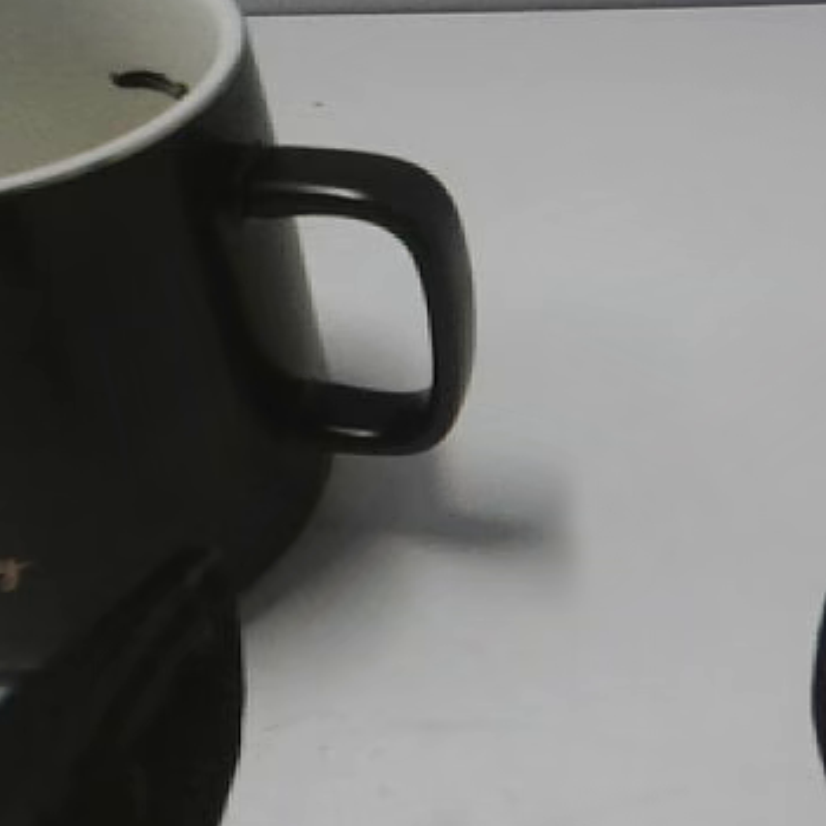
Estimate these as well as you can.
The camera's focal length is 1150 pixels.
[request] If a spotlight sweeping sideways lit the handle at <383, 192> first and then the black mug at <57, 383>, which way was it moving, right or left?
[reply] left
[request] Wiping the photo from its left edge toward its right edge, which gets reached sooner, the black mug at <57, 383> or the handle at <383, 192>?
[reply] the black mug
